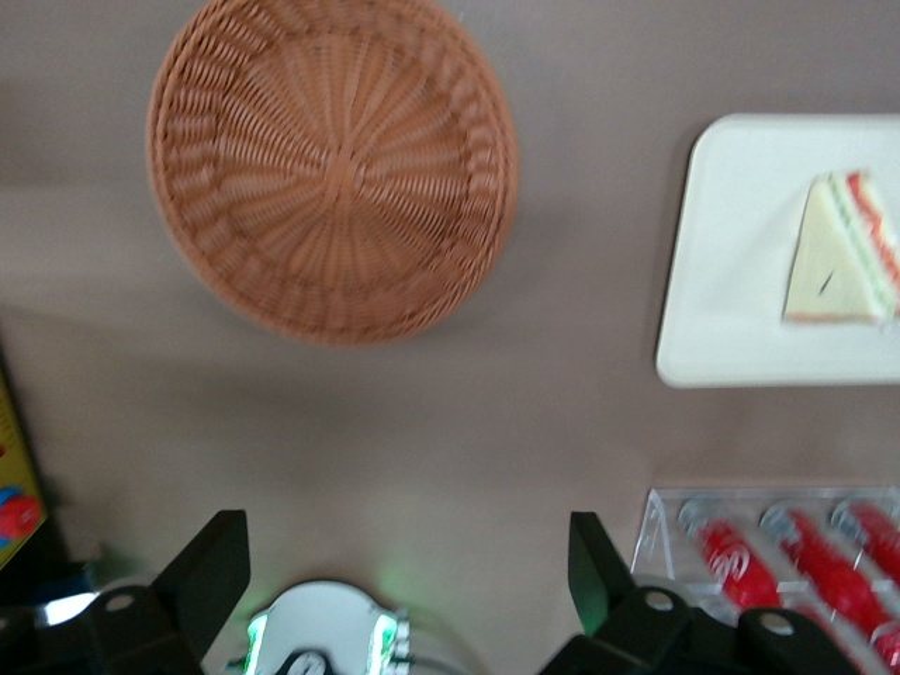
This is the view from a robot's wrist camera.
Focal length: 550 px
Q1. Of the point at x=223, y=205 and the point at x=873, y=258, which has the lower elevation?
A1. point at x=223, y=205

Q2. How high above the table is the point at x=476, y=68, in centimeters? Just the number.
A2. 6.1

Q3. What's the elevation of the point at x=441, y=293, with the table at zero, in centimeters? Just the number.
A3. 4.9

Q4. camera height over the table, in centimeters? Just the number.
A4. 50.8

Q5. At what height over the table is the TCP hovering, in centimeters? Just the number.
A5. 38.1

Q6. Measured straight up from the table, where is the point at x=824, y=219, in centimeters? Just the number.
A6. 2.6

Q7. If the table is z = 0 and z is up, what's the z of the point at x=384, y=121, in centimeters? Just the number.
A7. 1.5

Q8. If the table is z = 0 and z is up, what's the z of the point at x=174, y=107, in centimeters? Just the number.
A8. 5.0

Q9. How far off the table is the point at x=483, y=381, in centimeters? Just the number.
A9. 0.0

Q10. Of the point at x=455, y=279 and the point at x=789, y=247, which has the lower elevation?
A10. point at x=789, y=247

